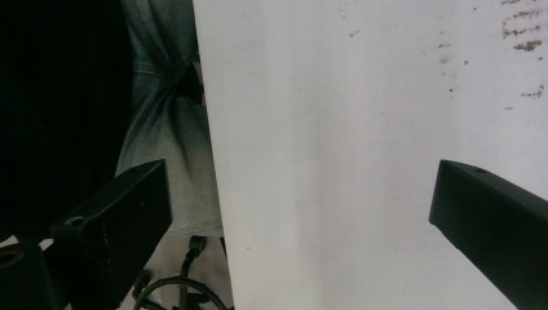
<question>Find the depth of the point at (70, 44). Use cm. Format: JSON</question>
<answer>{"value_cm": 29.2}</answer>
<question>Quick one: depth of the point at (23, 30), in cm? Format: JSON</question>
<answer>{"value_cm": 26.2}</answer>
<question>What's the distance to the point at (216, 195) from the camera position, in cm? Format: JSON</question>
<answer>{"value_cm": 35.1}</answer>
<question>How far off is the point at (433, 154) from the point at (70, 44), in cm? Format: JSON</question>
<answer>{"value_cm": 36.2}</answer>
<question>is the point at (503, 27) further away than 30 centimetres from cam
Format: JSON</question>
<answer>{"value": false}</answer>
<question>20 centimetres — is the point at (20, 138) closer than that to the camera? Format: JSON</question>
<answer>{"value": false}</answer>
